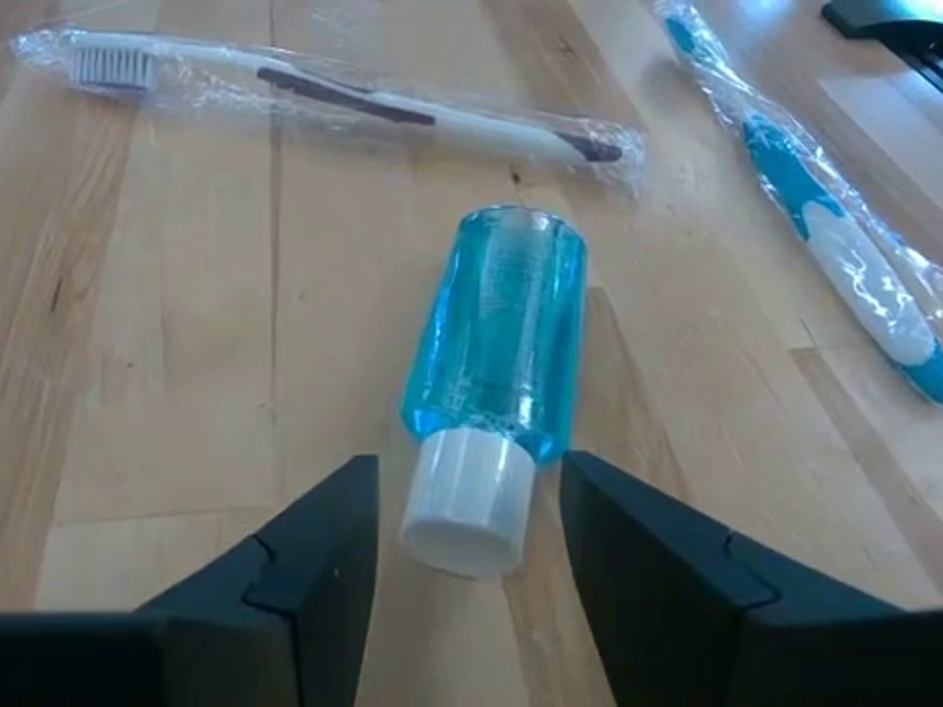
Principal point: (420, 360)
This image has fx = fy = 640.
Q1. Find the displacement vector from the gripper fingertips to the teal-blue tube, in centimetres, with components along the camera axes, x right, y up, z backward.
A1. (0.6, 1.8, -2.0)

